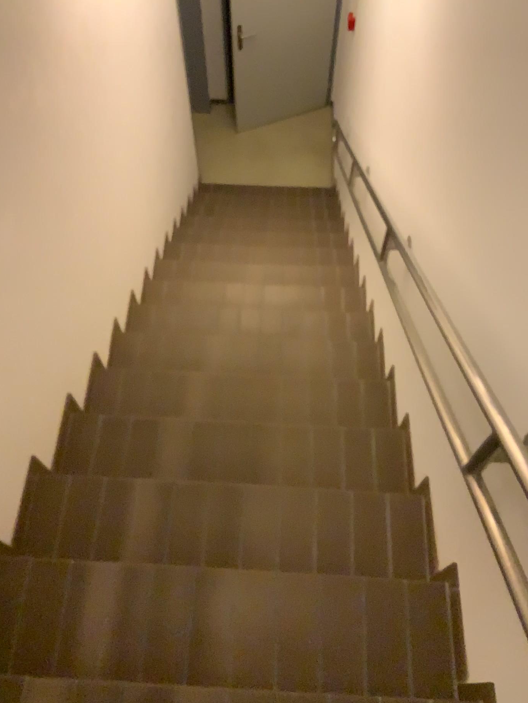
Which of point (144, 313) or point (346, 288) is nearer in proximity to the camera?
point (144, 313)

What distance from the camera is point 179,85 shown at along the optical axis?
448 cm

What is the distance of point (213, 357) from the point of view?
8.90 ft

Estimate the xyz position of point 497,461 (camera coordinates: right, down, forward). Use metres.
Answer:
(0.47, 0.22, 1.26)

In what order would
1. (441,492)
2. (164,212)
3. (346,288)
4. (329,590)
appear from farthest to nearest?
(164,212) > (346,288) > (441,492) > (329,590)

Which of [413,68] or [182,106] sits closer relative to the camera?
[413,68]

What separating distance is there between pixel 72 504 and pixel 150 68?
2531 mm

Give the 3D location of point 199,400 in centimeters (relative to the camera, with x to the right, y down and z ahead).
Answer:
(-25, 19, 242)

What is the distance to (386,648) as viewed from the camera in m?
1.49

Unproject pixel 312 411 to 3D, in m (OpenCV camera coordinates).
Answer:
(0.18, 0.23, 2.37)

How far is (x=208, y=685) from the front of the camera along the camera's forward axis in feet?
4.56

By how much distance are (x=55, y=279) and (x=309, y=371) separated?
1.12 metres

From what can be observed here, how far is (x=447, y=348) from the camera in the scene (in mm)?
1766

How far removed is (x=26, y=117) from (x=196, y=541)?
1284 mm

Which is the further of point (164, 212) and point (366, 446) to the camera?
point (164, 212)

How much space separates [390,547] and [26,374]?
1.15 m

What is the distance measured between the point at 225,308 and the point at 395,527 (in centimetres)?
164

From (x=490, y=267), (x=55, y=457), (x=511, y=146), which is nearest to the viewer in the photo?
(x=511, y=146)

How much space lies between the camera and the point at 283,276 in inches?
140

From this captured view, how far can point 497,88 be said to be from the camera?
1.33 metres

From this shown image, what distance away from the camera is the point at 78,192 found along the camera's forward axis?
2.20 m

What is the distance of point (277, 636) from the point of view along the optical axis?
150cm

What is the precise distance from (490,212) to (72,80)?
1.50m
